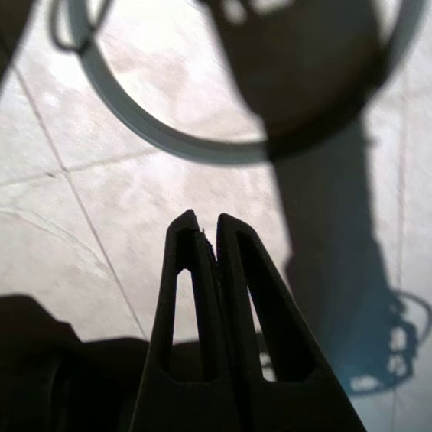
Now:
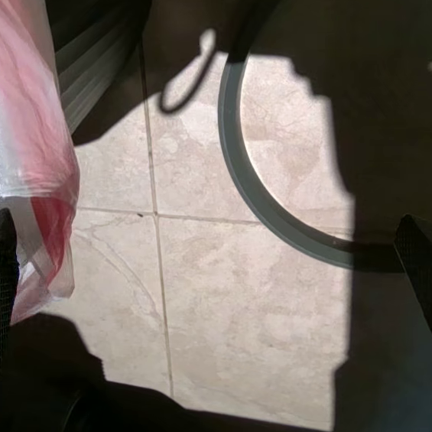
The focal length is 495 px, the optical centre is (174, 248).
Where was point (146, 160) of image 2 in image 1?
[36, 121]
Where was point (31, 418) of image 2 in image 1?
[19, 393]
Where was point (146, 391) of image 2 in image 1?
[121, 341]
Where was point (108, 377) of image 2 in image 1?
[82, 338]
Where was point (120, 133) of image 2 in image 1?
[4, 103]
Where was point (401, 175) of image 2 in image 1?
[262, 65]
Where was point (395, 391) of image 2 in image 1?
[335, 270]
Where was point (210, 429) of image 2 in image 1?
[190, 358]
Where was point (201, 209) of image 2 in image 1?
[102, 152]
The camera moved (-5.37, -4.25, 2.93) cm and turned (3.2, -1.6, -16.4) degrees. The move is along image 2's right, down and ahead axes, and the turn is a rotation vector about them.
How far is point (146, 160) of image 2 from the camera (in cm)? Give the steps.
Match in image 1: (36, 121)
Lens distortion: small
Corrected for the turn = (36, 121) rotated by (-3.2, 1.6, 16.4) degrees = (89, 119)
Disparity in x = 89 − 146 = -57 px
Pixels from centre = 89 − 174 = -85 px
Depth = (focal length × move right − pixels from centre × move ahead) / disparity = (495 × (-5.37) − (-85) × 2.93) / (-57) = (-2658.15 − (-249.05)) / (-57) = -2409.1 / (-57) = 42.3 cm
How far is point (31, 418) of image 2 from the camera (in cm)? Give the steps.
Match in image 1: (19, 393)
Lens distortion: small
Corrected for the turn = (19, 393) rotated by (-3.2, 1.6, 16.4) degrees = (-7, 373)
Disparity in y = 373 − 418 = -45 px
Pixels from centre = 373 − 248 = 125 px
Depth = (focal length × move down − pixels from centre × move ahead) / disparity = (495 × (-4.25) − 125 × 2.93) / (-45) = (-2103.75 − 366.25) / (-45) = -2470 / (-45) = 54.9 cm
